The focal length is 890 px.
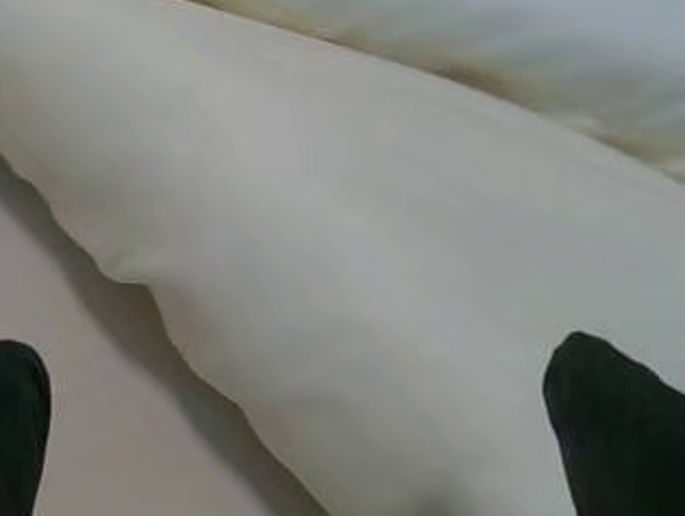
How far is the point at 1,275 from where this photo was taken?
253 mm

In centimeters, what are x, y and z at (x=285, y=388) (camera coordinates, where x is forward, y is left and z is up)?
(18.5, 1.2, -2.7)

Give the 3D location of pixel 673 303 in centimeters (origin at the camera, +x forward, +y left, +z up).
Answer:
(22.7, -7.9, -1.1)

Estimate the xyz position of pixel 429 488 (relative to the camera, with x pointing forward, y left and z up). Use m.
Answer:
(0.175, -0.016, -0.045)

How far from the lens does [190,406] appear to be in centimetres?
23.2

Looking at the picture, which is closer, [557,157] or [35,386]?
[35,386]

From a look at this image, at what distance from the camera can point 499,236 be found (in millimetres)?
224

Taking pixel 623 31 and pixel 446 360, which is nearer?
pixel 446 360

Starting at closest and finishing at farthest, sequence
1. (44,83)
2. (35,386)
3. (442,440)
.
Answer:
(35,386), (442,440), (44,83)

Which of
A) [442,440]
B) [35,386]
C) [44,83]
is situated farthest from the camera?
[44,83]

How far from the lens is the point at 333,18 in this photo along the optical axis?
0.243m

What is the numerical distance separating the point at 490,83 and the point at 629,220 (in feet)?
0.167

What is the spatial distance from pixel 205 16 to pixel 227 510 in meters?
0.132

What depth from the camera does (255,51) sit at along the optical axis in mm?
237

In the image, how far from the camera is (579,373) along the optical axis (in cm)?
10.3

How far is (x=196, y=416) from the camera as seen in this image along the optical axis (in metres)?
0.231

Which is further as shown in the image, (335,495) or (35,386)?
(335,495)

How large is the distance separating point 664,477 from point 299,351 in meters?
0.114

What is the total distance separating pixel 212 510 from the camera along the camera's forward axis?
214mm

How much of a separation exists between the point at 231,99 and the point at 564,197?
0.288 feet

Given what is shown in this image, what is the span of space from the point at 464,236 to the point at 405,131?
0.033m

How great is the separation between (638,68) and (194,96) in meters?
0.116

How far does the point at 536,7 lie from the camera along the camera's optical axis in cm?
24.7
